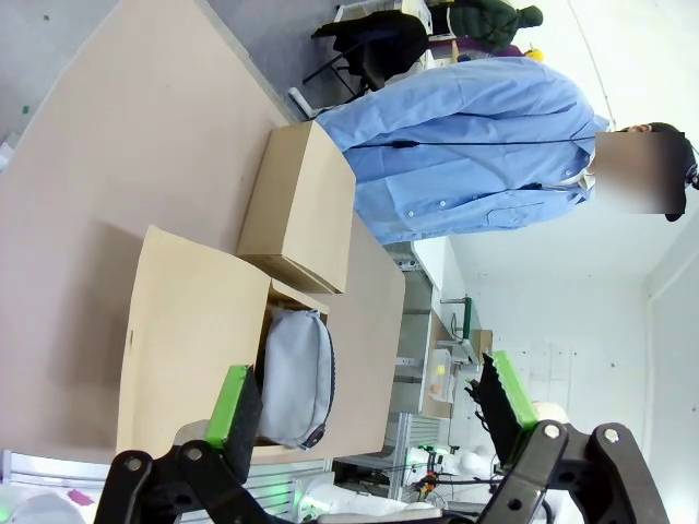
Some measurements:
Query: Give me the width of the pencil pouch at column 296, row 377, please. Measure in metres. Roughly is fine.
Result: 0.11
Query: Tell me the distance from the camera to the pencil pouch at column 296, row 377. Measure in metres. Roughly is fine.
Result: 0.58
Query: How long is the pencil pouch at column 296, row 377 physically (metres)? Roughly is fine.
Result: 0.21
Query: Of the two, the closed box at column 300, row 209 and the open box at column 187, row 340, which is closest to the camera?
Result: open box
